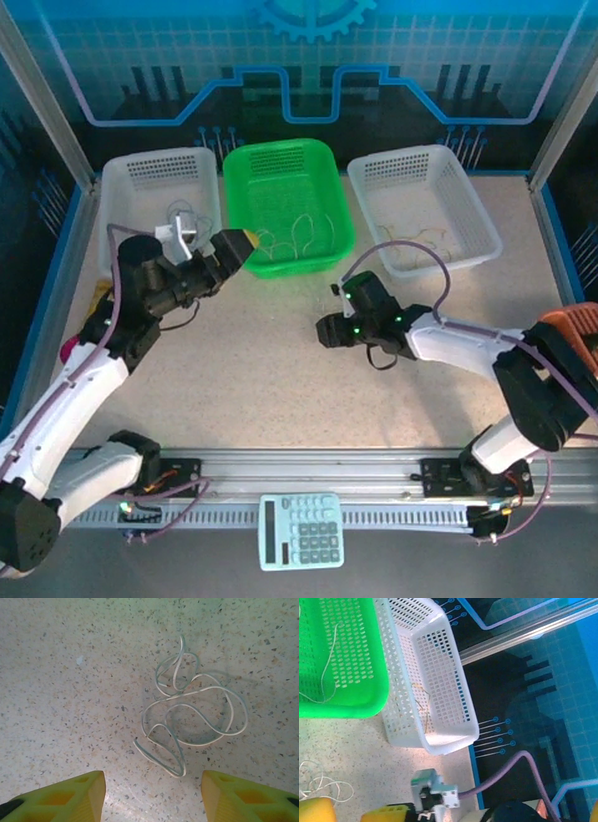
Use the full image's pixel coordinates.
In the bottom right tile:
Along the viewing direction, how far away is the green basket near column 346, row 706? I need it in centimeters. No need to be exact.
The depth is 32 cm.
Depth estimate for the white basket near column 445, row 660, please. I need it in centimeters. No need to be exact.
The camera is 67 cm from the white basket near column 445, row 660.
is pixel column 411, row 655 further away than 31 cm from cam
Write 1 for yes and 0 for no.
1
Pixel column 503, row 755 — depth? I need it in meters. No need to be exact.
Maybe 0.82 m.
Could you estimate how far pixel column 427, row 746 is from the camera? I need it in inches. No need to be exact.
17 in.
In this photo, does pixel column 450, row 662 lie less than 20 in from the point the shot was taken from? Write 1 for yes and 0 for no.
0
